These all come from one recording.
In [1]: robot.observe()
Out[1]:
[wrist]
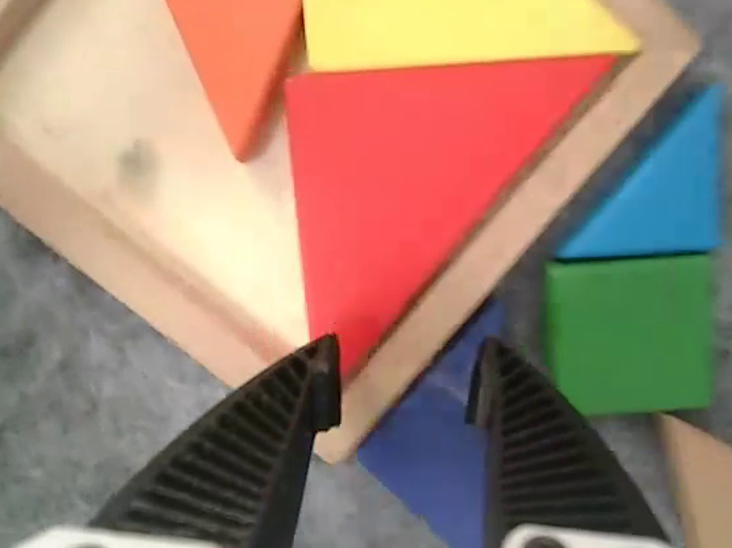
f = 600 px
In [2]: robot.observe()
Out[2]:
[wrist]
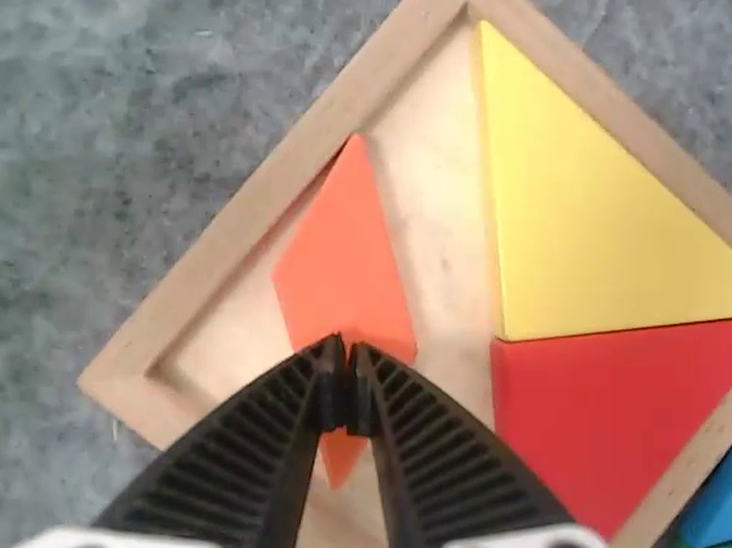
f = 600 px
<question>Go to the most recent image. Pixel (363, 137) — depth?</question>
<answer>approximately 13.4 cm</answer>
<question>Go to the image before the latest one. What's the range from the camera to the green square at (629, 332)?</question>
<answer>approximately 13.5 cm</answer>
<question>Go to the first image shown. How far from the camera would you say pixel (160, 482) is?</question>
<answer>approximately 8.8 cm</answer>
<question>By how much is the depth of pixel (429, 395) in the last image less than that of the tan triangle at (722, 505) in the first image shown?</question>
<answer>3.5 cm</answer>
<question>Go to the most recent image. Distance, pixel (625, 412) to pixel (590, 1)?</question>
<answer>approximately 9.6 cm</answer>
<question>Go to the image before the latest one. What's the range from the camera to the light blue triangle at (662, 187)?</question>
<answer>approximately 13.0 cm</answer>
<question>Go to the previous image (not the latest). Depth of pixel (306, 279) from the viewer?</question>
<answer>approximately 13.9 cm</answer>
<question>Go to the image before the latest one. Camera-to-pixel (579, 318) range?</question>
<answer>approximately 13.4 cm</answer>
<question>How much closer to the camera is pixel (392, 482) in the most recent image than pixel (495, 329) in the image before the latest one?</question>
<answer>4.4 cm</answer>
